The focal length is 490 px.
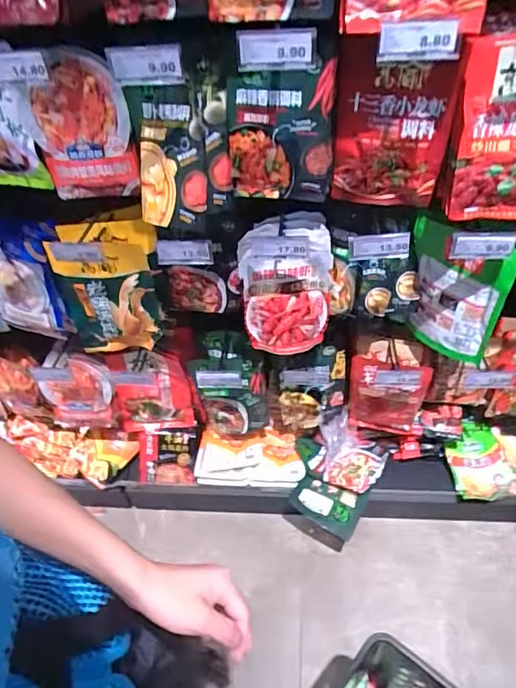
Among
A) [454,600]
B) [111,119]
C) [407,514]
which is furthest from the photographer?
[407,514]

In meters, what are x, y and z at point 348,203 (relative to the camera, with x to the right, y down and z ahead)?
(0.177, -0.275, 0.960)

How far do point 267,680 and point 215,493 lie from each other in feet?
1.539

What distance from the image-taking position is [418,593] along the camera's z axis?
4.243 ft

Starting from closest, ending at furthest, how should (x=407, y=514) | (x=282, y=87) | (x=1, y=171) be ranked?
(x=282, y=87) → (x=1, y=171) → (x=407, y=514)

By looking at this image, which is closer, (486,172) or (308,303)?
(486,172)

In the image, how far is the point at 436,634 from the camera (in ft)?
4.033

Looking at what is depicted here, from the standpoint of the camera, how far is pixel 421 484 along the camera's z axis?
1362 mm

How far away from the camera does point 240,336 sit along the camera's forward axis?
4.149 feet

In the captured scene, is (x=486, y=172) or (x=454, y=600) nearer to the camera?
(x=486, y=172)

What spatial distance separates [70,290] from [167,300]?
22.0 centimetres

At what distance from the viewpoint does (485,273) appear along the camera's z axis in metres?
0.916

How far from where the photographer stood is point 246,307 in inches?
40.60

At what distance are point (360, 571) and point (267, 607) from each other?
271mm

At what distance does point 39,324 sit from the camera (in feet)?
3.644

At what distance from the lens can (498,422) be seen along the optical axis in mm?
1489

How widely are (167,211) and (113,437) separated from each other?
89.2 centimetres

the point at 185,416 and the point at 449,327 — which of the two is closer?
the point at 449,327

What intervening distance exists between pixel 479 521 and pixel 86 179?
4.489 feet

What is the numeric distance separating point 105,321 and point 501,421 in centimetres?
118.7

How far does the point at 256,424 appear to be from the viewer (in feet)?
4.369

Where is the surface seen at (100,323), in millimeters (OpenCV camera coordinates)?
(-357, -47, 1114)

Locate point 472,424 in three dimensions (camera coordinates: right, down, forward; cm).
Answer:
(61.6, 23.2, 141.0)
